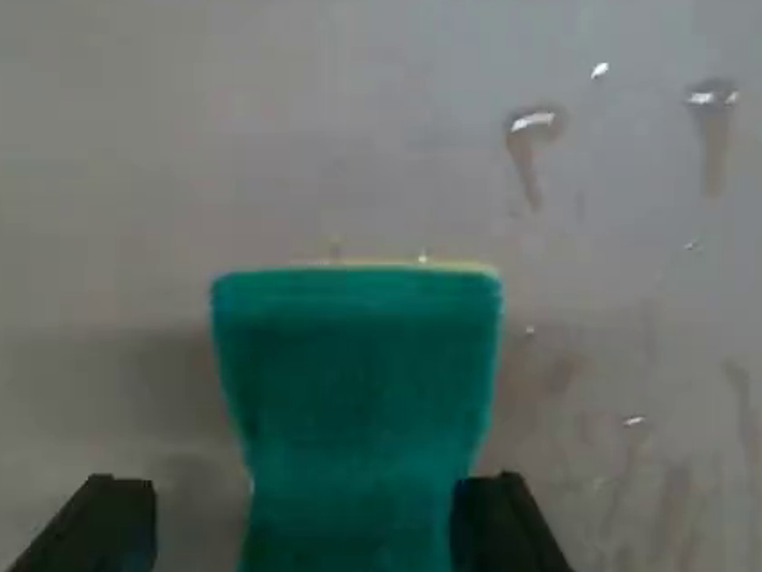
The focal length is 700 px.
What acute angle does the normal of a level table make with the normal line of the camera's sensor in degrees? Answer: 7 degrees
